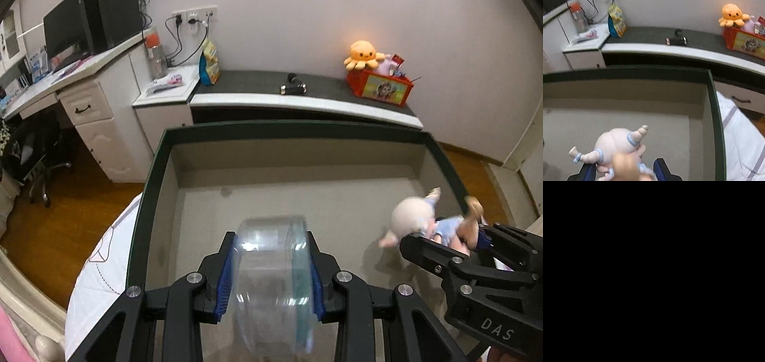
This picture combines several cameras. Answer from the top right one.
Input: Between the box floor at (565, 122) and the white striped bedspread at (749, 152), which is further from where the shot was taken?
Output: The box floor sits farther back.
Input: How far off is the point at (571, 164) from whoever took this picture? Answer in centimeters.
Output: Estimated at 14.5 centimeters.
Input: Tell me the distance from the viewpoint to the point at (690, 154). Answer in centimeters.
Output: Close to 15.3 centimeters.
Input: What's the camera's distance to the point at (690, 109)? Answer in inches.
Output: Depth: 7.6 inches.
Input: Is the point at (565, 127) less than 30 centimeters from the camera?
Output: yes
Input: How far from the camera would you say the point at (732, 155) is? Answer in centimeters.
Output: 15.1 centimeters.
